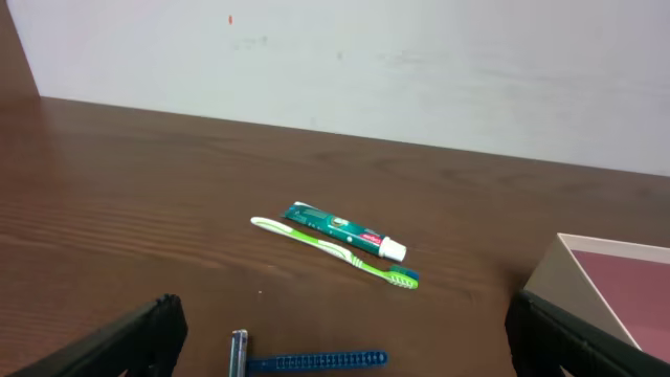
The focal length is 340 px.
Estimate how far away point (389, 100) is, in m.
0.581
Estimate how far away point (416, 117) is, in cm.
59.4
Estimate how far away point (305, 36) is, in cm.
53.8
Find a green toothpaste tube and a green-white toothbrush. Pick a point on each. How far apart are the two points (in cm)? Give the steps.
Green toothpaste tube: at (345, 230), depth ≈ 36.0 cm
Green-white toothbrush: at (401, 276), depth ≈ 32.5 cm
Difference in the image plane ≈ 6.6 cm
Depth difference = 36.0 − 32.5 = 3.5 cm
Total distance = √(difference in the image plane² + depth difference²) = √(6.6² + 3.5²) = 7.5 cm
